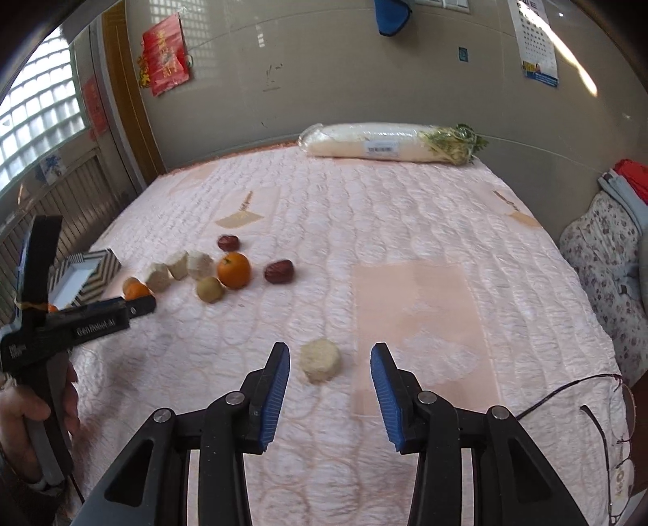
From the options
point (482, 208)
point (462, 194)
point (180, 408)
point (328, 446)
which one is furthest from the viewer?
point (462, 194)

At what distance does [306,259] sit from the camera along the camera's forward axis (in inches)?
9.68

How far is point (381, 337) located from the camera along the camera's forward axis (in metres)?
0.171

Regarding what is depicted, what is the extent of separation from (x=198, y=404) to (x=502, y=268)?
0.949 ft

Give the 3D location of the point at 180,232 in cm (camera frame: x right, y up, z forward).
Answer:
(-21.4, 5.1, 33.1)

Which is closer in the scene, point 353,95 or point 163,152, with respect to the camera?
point 353,95

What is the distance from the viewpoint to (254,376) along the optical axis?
0.086 m

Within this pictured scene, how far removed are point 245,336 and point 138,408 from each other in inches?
4.72

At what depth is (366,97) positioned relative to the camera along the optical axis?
0.598m

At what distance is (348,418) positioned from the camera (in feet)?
0.426

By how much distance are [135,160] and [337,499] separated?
97.3 centimetres

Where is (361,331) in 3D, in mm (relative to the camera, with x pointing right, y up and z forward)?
(27, -50, 177)

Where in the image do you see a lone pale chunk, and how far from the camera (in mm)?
(321, 360), 149 mm

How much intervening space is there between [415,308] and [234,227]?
241mm

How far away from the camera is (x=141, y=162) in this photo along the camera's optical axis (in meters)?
0.651

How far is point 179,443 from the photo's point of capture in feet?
0.175

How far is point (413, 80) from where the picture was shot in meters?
0.541

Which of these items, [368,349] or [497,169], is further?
[497,169]
